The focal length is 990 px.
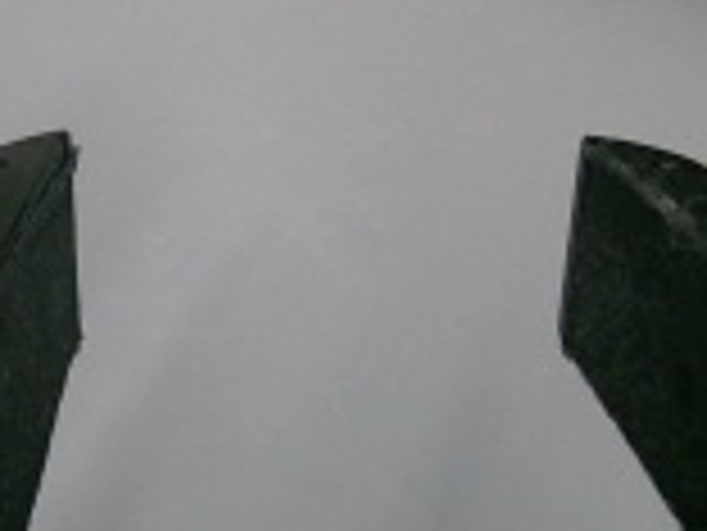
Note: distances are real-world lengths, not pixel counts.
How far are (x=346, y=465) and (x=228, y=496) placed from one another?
0.080 ft

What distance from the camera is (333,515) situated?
187mm

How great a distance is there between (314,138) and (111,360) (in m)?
0.07

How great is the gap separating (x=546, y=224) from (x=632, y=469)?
5.5cm

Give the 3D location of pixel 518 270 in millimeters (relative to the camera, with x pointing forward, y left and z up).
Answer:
(223, -35, -1)

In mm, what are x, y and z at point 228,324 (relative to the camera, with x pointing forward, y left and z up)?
(192, 25, -11)

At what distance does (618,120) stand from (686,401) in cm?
17.2

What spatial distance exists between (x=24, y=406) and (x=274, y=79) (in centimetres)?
14.3

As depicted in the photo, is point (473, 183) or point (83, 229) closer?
point (83, 229)

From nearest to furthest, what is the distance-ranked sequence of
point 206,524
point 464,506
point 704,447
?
point 704,447 < point 206,524 < point 464,506

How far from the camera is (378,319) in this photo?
20.5 centimetres

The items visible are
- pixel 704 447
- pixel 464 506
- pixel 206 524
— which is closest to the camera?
pixel 704 447

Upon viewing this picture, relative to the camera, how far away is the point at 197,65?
210 millimetres

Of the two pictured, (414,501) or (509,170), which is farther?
(509,170)

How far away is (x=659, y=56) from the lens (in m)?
0.26

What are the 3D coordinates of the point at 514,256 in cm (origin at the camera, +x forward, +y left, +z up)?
(22.4, -3.5, 0.2)

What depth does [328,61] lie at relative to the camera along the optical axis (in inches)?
8.81

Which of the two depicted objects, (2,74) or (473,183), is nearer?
(2,74)

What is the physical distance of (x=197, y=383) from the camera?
18.5 centimetres

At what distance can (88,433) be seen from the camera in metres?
0.17

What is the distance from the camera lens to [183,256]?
193mm

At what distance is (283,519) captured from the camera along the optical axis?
0.18 meters

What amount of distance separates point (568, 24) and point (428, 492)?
0.13m
